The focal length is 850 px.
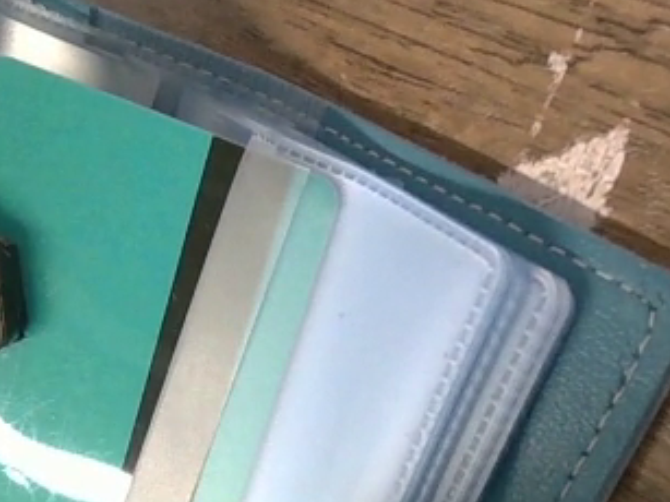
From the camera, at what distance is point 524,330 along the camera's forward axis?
9.0cm

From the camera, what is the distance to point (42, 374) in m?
0.13

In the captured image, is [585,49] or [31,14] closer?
[585,49]

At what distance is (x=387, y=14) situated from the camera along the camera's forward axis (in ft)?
0.38

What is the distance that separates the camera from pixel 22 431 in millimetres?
128

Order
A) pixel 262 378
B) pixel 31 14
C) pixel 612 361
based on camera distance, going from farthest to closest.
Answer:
pixel 31 14 > pixel 262 378 > pixel 612 361

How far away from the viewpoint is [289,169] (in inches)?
4.30

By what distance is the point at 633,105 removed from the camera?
0.296 feet

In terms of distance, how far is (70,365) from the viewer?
124 mm

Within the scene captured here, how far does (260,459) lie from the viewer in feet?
0.36

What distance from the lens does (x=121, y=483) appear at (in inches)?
4.82

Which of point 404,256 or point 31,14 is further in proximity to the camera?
point 31,14

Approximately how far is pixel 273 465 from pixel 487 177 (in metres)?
0.04

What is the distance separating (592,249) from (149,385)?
0.210 feet

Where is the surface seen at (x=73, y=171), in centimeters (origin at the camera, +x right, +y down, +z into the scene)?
(-3.6, -1.1, 12.1)

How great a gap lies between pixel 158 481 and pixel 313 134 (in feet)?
0.17

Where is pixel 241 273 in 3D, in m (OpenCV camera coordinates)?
(-0.012, 0.003, 0.112)

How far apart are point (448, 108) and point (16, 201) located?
6.2 centimetres

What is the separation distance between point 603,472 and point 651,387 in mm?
11

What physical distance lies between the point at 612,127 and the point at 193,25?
0.08m

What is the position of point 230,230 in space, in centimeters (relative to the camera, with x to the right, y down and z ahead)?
(-1.4, -0.3, 11.3)

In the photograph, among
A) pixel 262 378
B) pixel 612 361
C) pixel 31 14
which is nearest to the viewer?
pixel 612 361

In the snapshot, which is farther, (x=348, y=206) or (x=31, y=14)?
(x=31, y=14)
